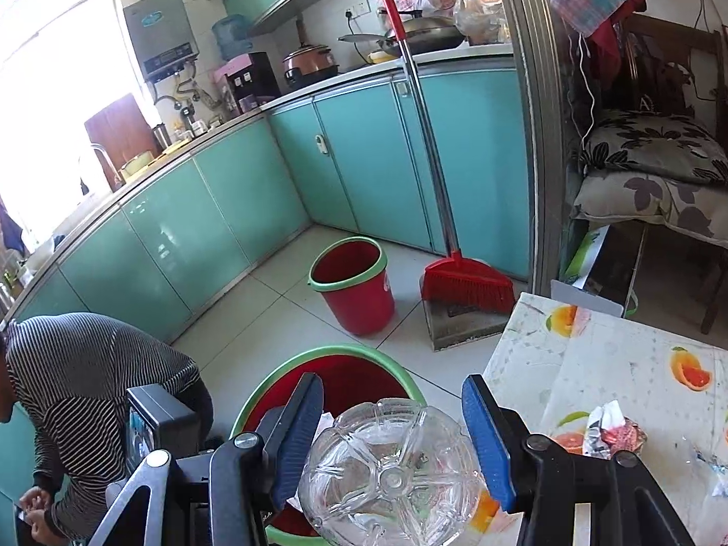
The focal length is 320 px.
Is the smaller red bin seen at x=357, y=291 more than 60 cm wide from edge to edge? no
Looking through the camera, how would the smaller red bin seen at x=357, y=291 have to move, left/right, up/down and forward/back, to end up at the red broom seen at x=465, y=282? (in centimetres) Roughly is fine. 31 to the right, 3 up, 1 forward
